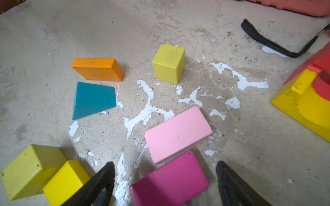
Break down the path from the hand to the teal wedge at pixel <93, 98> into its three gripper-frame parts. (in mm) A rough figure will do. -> left: 81 millimeters; up: 31 millimeters; forward: 61 millimeters
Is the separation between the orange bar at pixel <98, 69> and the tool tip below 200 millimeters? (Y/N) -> Y
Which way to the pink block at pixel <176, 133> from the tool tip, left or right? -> right
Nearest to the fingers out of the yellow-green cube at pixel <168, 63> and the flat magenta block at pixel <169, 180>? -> the flat magenta block
